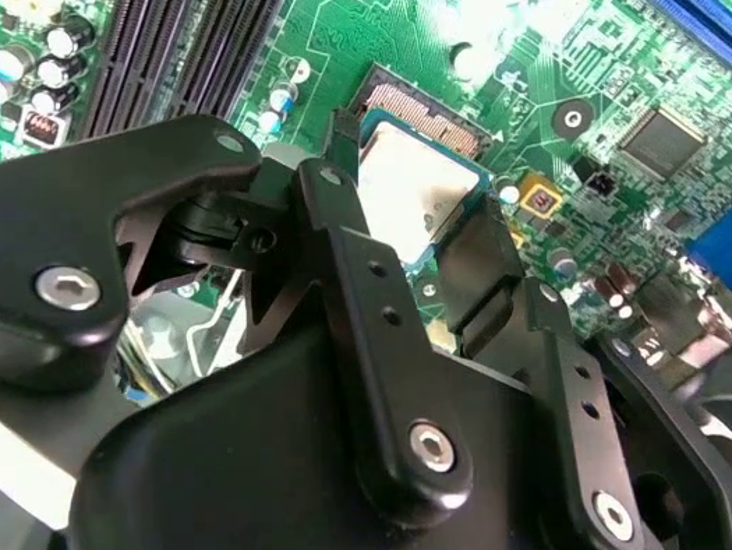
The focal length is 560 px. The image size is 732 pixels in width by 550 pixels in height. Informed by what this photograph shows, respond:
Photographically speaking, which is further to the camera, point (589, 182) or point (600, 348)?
point (589, 182)

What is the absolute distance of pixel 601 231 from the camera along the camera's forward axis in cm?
18.8

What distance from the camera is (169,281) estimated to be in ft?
0.343

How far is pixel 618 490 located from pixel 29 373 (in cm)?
7.9

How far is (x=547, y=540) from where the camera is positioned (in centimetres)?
7.3

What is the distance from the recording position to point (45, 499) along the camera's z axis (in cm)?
6.2

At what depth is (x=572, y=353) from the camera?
104 mm

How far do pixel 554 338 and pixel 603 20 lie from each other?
3.73 inches

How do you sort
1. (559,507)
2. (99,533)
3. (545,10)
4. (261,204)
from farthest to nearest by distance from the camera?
(545,10), (261,204), (559,507), (99,533)

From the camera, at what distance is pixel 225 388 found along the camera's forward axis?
0.225 feet

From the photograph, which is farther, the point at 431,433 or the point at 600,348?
the point at 600,348

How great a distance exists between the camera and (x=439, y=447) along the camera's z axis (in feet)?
0.224

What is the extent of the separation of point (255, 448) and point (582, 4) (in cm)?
14.1

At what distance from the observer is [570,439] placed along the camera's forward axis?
0.082m

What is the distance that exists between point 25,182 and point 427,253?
11.2cm

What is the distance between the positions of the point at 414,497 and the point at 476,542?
1.3 cm

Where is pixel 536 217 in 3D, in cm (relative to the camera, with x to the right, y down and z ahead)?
(5.7, -1.9, 18.4)

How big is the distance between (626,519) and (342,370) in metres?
0.044

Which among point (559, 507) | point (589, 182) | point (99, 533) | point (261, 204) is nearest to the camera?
point (99, 533)

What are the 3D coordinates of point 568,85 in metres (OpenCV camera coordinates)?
(0.058, -0.054, 0.158)

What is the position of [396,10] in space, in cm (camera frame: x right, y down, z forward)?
(0.8, -7.0, 14.7)

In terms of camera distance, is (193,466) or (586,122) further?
(586,122)

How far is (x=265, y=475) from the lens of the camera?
6.2 cm
